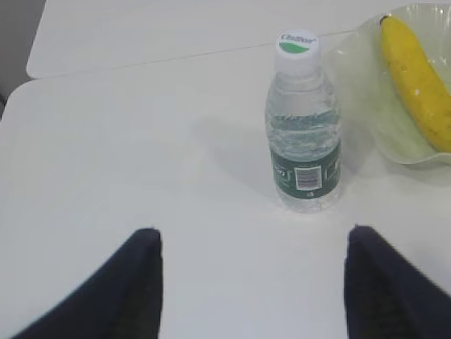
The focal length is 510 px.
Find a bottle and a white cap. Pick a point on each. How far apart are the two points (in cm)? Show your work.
Bottle: pixel (301, 103), depth ≈ 36.1 cm
White cap: pixel (297, 46), depth ≈ 33.2 cm
Offset in the image plane ≈ 3.6 cm
Depth offset = 36.1 - 33.2 = 2.9 cm
Straight-line distance = sqrt(offset in the image plane^2 + depth offset^2) = sqrt(3.6^2 + 2.9^2) = 4.6 cm
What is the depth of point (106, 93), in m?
0.594
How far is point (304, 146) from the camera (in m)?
0.381
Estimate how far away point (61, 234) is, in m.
0.474
